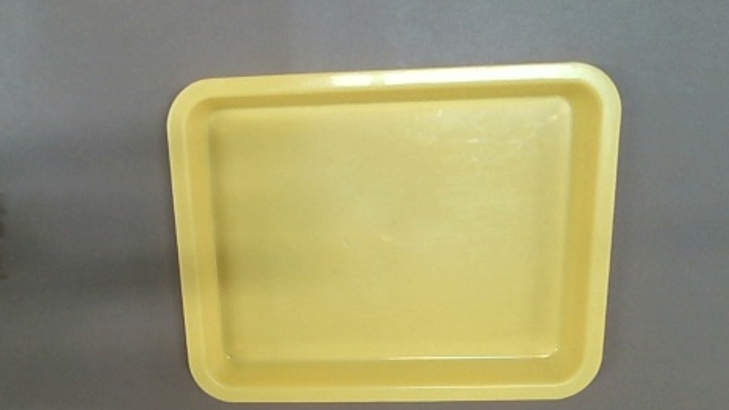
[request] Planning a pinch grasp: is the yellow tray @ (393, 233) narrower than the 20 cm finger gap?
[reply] No.
